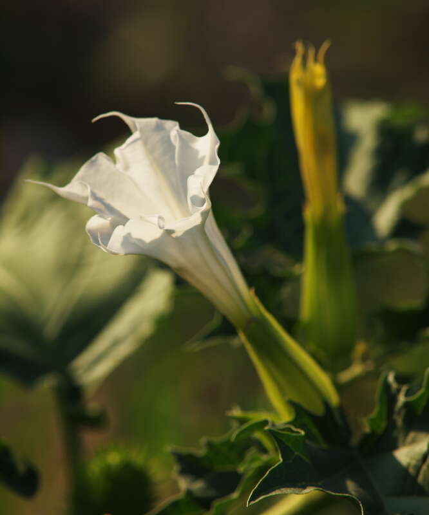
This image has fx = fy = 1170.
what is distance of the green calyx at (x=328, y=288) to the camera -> Approximately 283 mm
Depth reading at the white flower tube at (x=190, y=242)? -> Approximately 232 mm
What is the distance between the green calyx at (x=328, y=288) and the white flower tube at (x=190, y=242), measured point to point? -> Approximately 61 mm
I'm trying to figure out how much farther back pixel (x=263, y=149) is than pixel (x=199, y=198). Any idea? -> Approximately 110 mm
